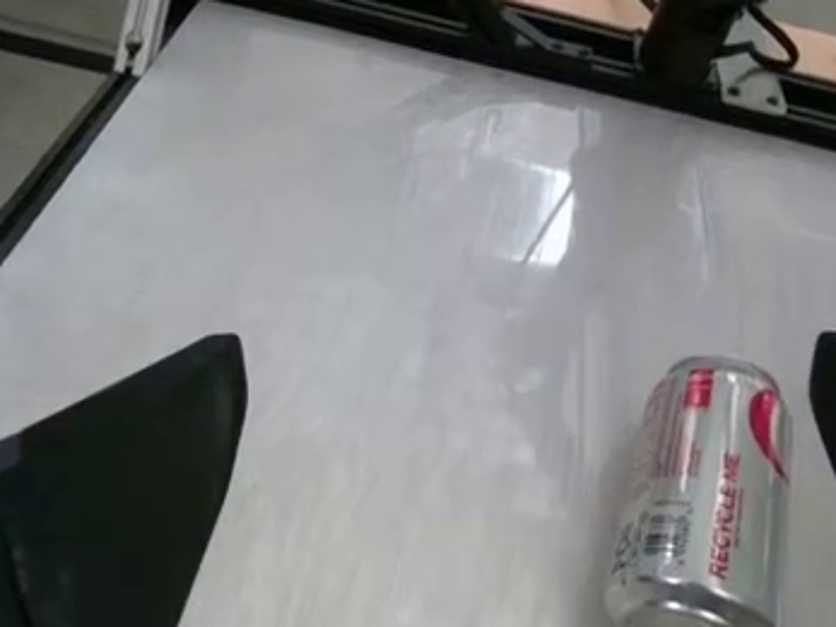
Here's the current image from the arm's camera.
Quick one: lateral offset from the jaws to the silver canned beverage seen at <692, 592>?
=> For the silver canned beverage seen at <692, 592>: 7.3 centimetres right.
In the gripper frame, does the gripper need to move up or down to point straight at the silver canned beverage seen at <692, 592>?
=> In the gripper frame, pointing straight at the silver canned beverage seen at <692, 592> requires the gripper to move down.
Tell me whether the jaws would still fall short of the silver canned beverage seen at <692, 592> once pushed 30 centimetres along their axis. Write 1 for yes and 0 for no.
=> 0
